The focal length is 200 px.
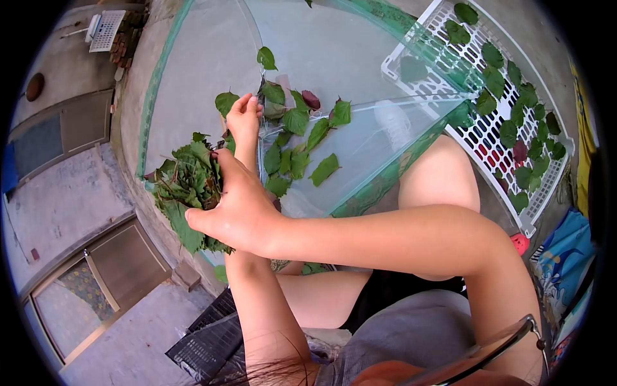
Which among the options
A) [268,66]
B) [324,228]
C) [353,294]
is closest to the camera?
[324,228]

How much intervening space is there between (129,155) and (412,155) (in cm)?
264.9

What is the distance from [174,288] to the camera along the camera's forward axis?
151.5cm

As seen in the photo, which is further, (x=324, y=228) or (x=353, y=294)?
(x=353, y=294)

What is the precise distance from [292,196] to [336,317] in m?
0.348

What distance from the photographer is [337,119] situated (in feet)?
1.128

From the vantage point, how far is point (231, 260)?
0.302 meters

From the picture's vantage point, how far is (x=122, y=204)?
161.3 cm

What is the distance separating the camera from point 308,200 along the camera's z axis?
1.107ft

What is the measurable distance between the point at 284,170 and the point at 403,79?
374mm

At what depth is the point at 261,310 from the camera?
24.9 centimetres

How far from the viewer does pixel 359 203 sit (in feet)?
0.813

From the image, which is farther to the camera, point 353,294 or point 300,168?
point 353,294

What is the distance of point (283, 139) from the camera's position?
0.457m

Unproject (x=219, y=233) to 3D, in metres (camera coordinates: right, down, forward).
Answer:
(-0.076, 0.032, 0.163)

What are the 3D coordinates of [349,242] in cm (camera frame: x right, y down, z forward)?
(3.7, 3.8, 15.8)

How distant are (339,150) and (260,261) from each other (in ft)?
0.763

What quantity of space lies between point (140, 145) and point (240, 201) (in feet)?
1.709

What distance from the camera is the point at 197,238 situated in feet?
0.658

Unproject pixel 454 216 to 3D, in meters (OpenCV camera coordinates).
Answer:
(0.138, 0.018, 0.142)

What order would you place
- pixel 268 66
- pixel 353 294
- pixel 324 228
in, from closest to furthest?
pixel 324 228
pixel 268 66
pixel 353 294

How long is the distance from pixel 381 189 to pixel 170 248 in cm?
226.2
